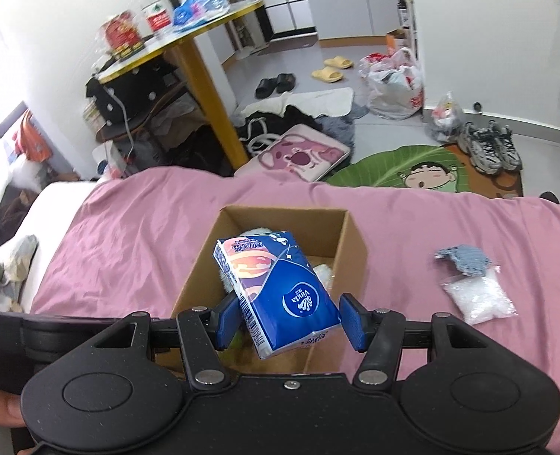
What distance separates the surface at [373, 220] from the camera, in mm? Around 344mm.
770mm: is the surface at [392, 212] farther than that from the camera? nope
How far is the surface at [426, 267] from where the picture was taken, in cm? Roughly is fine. Somewhere near 29cm.
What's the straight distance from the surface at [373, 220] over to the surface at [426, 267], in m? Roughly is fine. Roughly 0.09m.
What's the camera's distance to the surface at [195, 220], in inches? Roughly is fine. Its depth is about 17in.
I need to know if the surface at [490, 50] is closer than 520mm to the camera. nope
